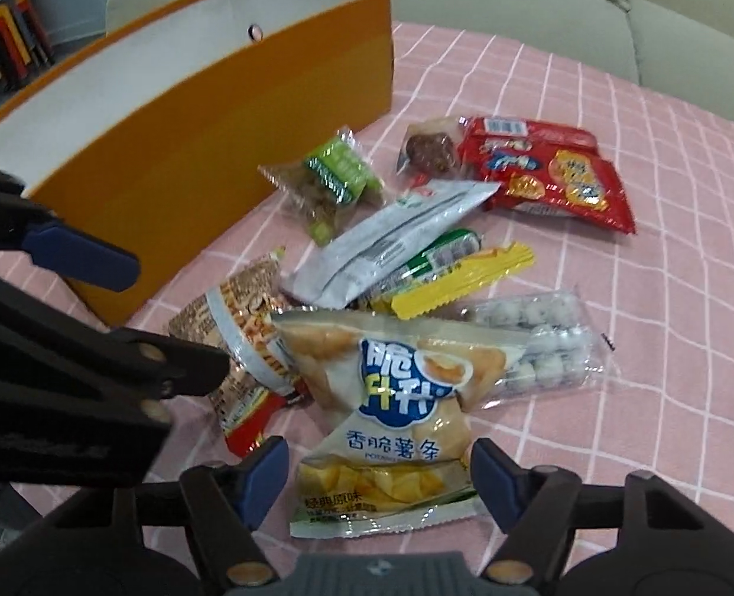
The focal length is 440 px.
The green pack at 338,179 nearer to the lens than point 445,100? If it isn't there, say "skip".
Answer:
Yes.
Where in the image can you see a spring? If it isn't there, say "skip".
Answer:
skip
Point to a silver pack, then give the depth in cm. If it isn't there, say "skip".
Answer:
387,244, 24.0cm
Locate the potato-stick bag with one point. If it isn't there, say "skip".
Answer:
400,398
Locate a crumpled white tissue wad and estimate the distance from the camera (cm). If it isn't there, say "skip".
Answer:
skip
